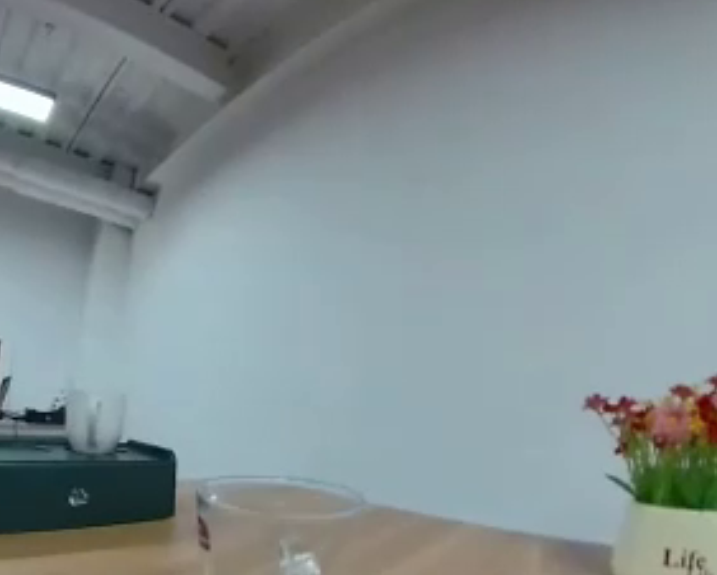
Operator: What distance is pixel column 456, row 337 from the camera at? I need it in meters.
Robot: 1.12 m
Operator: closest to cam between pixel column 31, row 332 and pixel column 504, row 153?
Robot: pixel column 504, row 153
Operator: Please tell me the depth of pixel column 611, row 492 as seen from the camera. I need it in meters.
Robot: 0.76 m
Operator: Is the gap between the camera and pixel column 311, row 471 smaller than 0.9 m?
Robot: no
